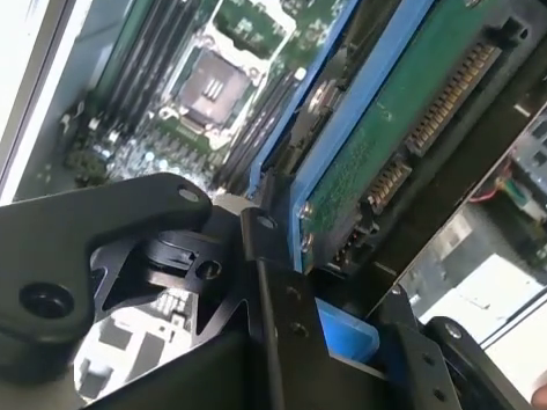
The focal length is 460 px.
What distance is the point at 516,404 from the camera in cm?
9.0

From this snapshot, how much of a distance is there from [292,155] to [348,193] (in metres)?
0.046

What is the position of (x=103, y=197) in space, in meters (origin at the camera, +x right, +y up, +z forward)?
(-0.033, 0.001, 0.090)

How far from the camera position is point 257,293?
0.085 meters

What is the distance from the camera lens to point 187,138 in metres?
0.468

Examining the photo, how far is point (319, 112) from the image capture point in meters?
0.146

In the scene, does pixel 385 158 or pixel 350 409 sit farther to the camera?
pixel 385 158

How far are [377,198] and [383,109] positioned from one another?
23 millimetres

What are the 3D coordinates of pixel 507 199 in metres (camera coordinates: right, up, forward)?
(0.222, 0.005, 0.421)

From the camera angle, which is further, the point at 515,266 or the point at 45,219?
the point at 515,266

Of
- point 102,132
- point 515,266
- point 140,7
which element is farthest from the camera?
point 102,132

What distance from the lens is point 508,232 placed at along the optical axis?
1.353 ft

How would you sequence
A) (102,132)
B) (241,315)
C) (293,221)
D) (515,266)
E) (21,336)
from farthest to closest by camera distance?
(102,132)
(515,266)
(293,221)
(241,315)
(21,336)

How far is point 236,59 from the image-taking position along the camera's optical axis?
1.397 ft

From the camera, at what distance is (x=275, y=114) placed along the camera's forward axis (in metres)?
0.451

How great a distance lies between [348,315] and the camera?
103 mm

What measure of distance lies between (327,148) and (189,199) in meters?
0.044

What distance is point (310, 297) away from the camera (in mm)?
88

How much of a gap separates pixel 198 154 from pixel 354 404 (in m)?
0.415

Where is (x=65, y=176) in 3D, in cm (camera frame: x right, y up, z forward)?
(-20.3, 2.7, 45.7)

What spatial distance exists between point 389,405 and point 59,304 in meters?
0.060

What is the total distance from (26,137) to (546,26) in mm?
318
